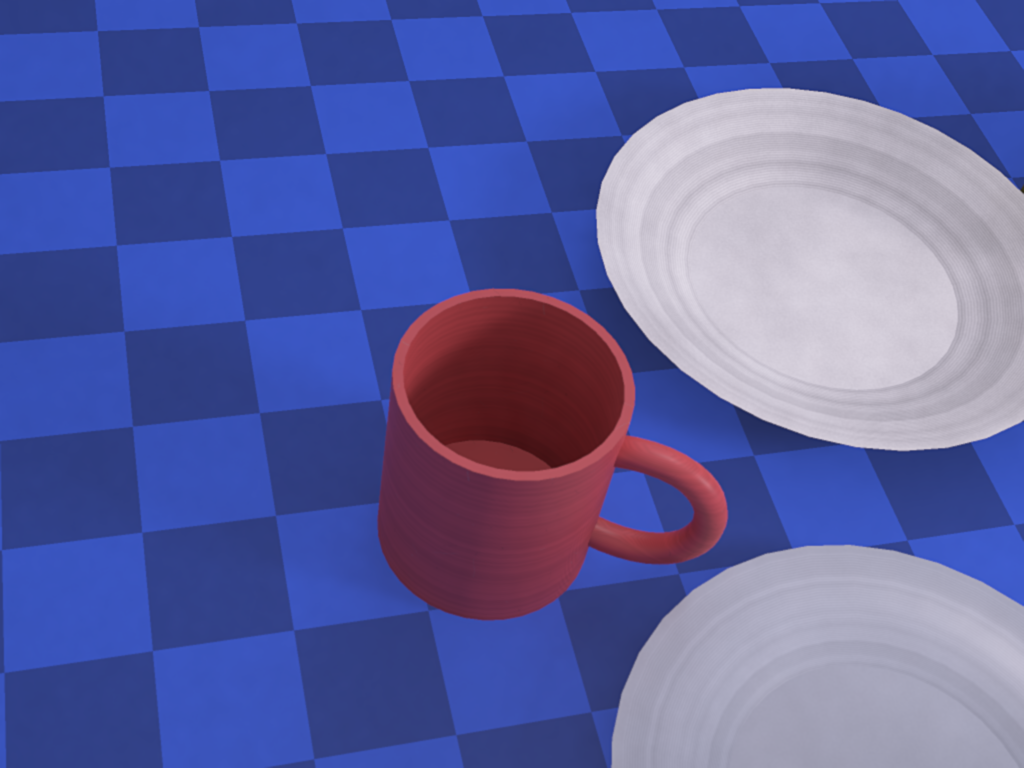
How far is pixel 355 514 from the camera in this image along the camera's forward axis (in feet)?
1.47

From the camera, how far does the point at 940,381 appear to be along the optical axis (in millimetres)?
509

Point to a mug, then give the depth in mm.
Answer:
(518, 415), 455 mm

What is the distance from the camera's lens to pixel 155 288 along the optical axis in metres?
0.50

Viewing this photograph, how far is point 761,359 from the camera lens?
50.9cm

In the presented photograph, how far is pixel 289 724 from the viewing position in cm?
40.1

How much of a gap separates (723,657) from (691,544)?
0.04 metres

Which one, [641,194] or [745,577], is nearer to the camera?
[745,577]

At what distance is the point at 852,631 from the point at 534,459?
117mm

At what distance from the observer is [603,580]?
0.45 metres

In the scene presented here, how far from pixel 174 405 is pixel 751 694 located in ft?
0.69

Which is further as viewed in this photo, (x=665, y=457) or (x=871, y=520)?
(x=871, y=520)

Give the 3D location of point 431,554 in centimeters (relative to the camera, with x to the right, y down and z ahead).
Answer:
(-2.4, 5.1, 41.0)

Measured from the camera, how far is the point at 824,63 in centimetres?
63.3

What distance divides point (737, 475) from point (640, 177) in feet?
0.43

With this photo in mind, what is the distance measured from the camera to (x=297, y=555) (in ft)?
1.43

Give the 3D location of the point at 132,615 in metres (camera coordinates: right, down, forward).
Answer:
(-0.115, 0.070, 0.416)
